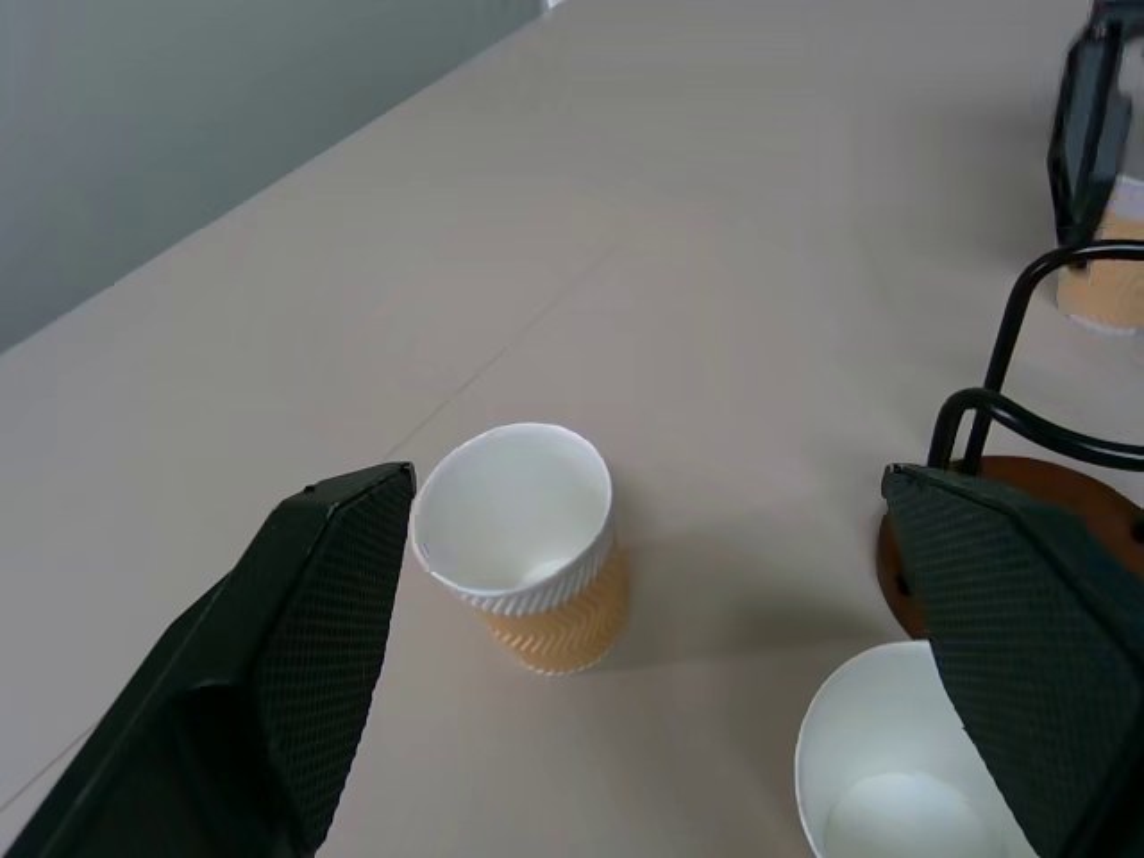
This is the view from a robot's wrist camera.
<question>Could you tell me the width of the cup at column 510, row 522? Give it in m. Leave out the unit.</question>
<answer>0.064</answer>
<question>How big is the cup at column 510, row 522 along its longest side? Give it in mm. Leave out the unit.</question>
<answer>98</answer>
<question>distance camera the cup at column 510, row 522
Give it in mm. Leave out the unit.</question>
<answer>288</answer>
